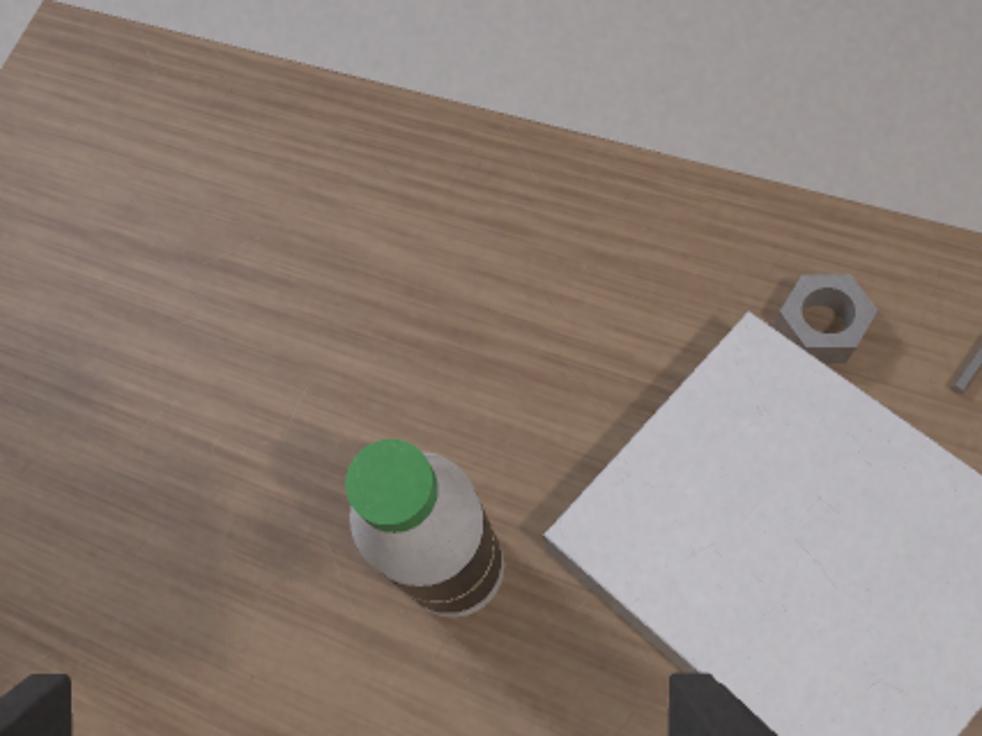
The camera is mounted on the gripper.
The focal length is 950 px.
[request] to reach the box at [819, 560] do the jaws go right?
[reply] Yes.
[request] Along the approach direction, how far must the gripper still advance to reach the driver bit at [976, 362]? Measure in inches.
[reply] About 12.8 in.
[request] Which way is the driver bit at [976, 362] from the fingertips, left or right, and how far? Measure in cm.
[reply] 26.4 cm to the right.
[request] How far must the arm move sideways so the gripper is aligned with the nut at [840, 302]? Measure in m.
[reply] 0.207 m to the right.
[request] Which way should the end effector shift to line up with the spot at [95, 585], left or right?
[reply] Left.
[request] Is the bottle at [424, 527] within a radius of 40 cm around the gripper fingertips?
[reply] Yes.
